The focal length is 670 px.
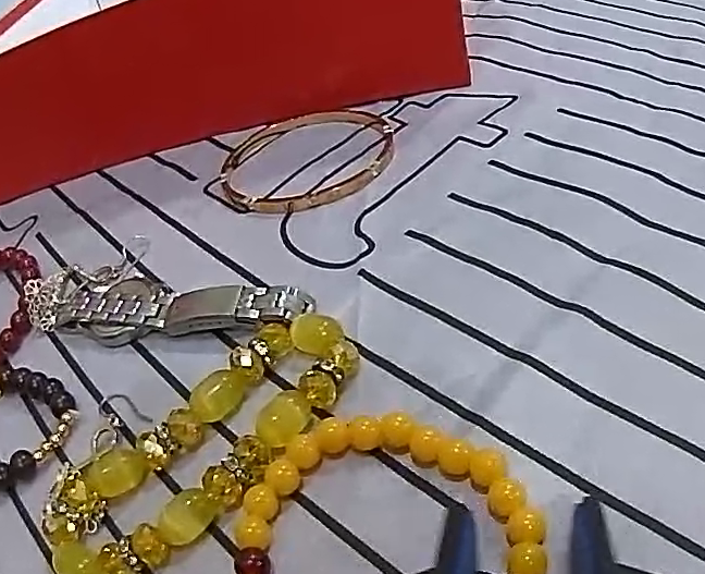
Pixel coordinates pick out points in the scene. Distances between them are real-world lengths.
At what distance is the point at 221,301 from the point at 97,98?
0.13m

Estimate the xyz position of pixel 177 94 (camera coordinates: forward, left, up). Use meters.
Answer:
(0.254, 0.071, 0.075)

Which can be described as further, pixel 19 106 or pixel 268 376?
pixel 19 106

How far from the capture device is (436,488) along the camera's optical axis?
0.433ft

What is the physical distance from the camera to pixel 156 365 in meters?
0.18

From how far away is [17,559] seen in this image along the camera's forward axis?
14.8 cm

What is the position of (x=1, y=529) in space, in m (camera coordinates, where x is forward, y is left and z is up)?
(0.156, 0.098, -0.059)

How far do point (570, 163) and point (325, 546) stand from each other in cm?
13.1

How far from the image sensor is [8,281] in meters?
0.24

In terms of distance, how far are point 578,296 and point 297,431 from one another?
0.242 ft

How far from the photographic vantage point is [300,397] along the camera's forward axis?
152mm

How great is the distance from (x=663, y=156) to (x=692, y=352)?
77 millimetres

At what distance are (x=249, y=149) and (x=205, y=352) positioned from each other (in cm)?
9.6

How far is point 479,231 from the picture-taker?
182 millimetres

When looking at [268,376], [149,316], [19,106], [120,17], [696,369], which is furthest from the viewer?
[19,106]

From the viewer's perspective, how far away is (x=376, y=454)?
0.466 ft

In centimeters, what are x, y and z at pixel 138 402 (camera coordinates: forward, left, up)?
(17.4, 5.9, -2.9)

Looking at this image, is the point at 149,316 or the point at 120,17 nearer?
the point at 149,316

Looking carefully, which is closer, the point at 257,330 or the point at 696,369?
the point at 696,369

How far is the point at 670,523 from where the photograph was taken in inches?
4.35

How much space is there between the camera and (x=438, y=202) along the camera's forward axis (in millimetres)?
196

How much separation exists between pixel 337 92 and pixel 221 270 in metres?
0.09

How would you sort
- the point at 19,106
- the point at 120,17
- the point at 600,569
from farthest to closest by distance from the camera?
the point at 19,106 → the point at 120,17 → the point at 600,569
